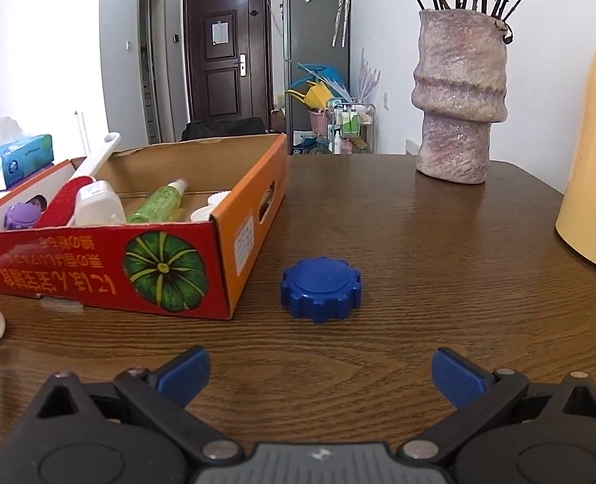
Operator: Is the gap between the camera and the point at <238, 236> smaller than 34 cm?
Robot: yes
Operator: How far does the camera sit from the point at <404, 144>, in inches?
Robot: approx. 56.2 in
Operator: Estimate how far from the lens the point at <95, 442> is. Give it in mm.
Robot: approx. 49 mm
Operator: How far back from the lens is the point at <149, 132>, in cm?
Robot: approx. 328.0 cm
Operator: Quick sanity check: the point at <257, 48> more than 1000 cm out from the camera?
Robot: no
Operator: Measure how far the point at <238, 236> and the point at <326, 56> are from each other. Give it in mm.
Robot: approx. 2879 mm
